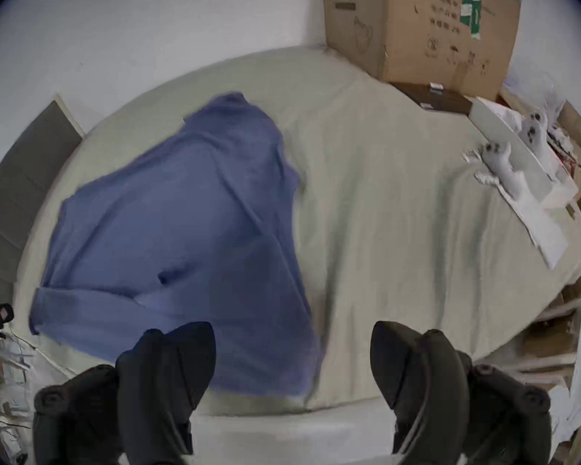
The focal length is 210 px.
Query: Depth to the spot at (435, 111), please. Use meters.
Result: 0.347 m.
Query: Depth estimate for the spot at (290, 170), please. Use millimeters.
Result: 269 mm.
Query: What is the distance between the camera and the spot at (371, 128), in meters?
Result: 0.317 m.
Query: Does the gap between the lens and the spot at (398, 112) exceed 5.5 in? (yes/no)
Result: Yes.
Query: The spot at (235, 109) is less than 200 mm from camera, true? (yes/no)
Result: No.
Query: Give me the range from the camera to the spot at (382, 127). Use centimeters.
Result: 31.7 cm.
